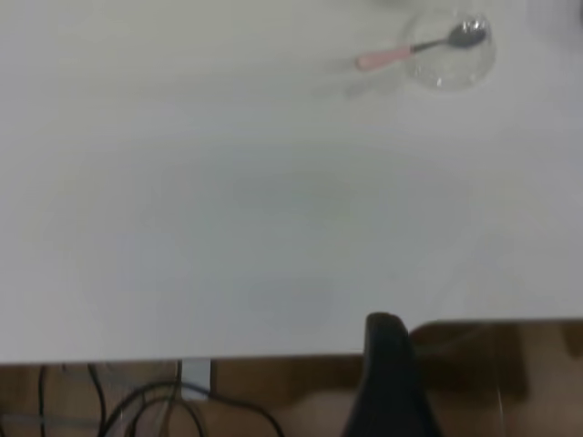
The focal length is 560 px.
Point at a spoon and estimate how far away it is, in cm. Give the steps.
Pixel: (468, 34)
Edges: (360, 70), (486, 28)
Size in the image = √((486 - 360)² + (70 - 28)²) = 133 px
Real size ≈ 12.9 cm
Distance from the camera = focal length × real size / size in the image = 560 × 12.9 / 133 = 54.3 cm
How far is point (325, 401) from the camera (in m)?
1.288
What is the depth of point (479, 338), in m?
1.266
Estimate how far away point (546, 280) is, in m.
0.472
